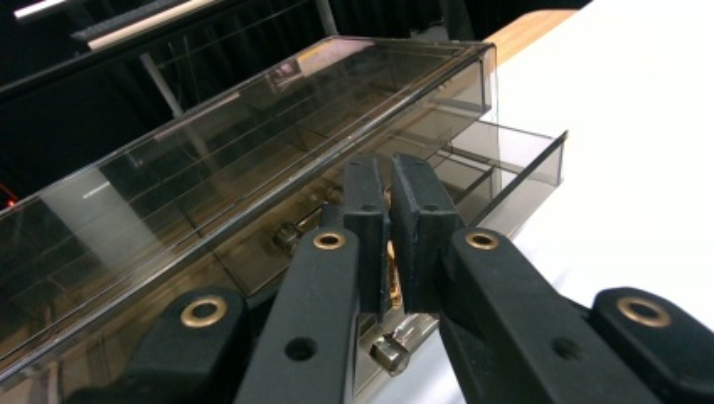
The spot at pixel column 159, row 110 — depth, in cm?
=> 155.8 centimetres
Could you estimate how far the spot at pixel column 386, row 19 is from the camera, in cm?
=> 232.4 centimetres
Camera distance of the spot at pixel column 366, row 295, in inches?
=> 3.3 inches
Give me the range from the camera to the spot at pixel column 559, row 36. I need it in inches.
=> 16.4 inches
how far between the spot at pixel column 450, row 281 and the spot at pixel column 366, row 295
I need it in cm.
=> 1.9 centimetres
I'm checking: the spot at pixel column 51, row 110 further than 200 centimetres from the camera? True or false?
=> false
